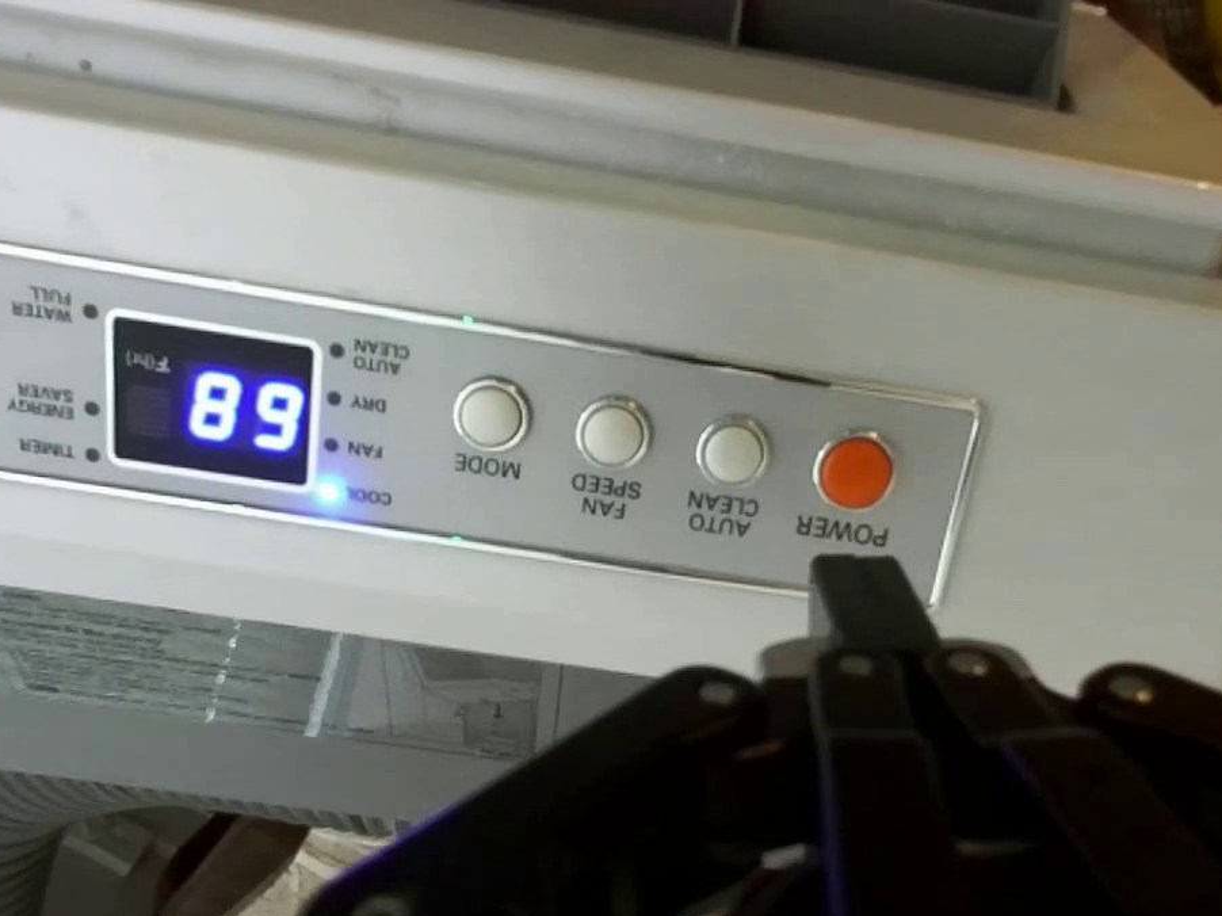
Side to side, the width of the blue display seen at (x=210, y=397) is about 4.0 cm.
